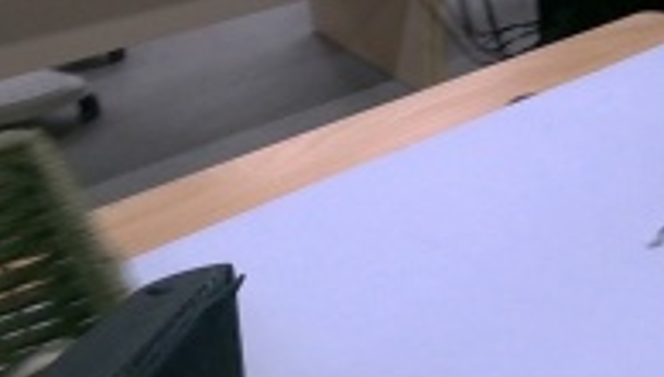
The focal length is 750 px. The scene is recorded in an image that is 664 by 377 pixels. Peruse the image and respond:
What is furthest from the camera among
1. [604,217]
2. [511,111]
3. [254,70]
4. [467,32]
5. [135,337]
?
[254,70]

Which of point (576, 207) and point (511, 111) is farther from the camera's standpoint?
point (511, 111)

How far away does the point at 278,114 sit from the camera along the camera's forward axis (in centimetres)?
188.7

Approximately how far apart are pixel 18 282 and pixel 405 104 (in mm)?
352

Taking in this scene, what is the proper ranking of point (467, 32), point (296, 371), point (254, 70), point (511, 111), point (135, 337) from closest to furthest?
point (135, 337) < point (296, 371) < point (511, 111) < point (467, 32) < point (254, 70)

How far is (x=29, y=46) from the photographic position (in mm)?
1423

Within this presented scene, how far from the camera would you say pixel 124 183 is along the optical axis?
1.682m

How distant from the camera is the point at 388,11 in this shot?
6.313ft

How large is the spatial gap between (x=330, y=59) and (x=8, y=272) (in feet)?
6.017

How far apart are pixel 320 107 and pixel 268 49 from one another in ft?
1.342

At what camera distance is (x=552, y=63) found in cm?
65.7

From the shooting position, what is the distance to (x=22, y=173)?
0.328 meters

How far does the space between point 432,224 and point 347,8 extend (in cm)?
172.5

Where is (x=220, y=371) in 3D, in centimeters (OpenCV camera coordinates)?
(-1.3, 2.2, 9.2)

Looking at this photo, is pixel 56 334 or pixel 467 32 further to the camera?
pixel 467 32

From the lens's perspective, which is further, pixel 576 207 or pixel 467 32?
pixel 467 32

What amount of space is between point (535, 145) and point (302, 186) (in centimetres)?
16.5

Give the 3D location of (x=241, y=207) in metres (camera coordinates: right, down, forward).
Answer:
(-0.058, 0.014, 0.515)

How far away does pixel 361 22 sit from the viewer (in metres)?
2.061

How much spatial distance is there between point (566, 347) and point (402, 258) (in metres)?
0.111

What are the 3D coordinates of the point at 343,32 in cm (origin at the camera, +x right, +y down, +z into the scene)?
(4.4, -43.2, 215.5)

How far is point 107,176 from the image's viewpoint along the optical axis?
171.5 centimetres

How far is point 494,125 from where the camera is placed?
54.0cm
